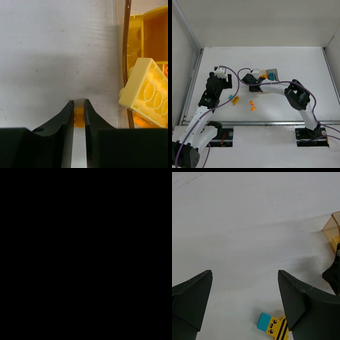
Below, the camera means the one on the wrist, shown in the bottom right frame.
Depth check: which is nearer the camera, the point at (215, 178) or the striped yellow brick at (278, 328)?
In this photo, of the point at (215, 178) and the striped yellow brick at (278, 328), the one closer to the camera is the striped yellow brick at (278, 328).
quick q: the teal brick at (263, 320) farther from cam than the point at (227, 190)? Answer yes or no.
No
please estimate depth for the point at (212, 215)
The point at (212, 215) sits 39.8 centimeters from the camera.
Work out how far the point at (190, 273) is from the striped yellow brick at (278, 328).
The direct distance between the point at (190, 273) and the striped yellow brick at (278, 328) works out to 24.1 centimeters.
